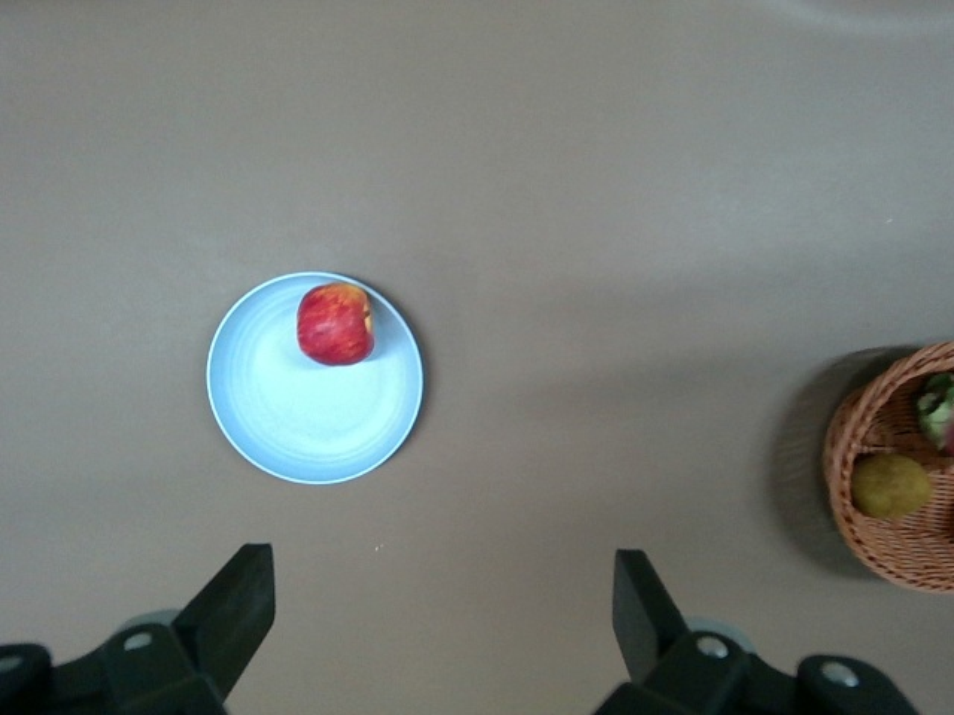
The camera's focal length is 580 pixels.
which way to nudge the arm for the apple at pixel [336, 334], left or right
Left.

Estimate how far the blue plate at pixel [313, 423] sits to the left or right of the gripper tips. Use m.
Left by 0.153 m.

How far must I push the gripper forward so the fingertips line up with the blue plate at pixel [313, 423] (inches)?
15.4 in.

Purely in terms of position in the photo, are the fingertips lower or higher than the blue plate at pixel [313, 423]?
Lower.

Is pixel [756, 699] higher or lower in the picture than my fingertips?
Lower.

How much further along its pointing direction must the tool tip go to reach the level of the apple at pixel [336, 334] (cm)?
34.2 cm.

